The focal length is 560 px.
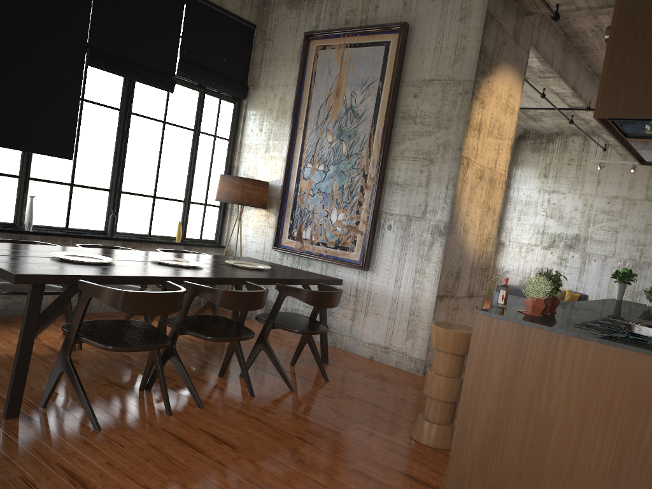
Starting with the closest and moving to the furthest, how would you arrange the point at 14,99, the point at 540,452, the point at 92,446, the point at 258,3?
the point at 540,452
the point at 92,446
the point at 14,99
the point at 258,3

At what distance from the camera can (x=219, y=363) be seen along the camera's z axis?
596cm

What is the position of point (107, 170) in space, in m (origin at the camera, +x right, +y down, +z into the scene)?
(-2.80, -1.18, 7.24)

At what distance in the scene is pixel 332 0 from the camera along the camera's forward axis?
25.5 feet

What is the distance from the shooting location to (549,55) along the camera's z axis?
9015 millimetres

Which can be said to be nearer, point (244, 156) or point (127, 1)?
point (127, 1)

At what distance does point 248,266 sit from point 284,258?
5.81ft

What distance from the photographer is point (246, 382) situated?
5.14 meters

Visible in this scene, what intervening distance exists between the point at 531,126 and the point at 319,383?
44.0ft

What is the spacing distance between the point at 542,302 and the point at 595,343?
64 centimetres

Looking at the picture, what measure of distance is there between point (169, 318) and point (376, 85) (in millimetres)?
4114

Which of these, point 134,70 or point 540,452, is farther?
point 134,70

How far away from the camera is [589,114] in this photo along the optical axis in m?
11.8

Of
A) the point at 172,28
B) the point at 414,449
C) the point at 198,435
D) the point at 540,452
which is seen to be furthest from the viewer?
the point at 172,28

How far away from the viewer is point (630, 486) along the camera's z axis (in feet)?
10.0

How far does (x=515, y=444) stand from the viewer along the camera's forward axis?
11.3ft

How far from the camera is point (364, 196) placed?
7273 millimetres

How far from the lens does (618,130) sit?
350 centimetres

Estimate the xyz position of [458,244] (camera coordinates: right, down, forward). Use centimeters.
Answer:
(162, -23, 691)

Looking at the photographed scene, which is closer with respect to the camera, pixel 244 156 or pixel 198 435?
pixel 198 435

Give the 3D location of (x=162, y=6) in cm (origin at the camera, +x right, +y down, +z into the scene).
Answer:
(-213, -333, 735)

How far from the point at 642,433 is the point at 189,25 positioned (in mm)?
7211

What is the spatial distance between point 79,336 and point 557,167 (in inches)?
617
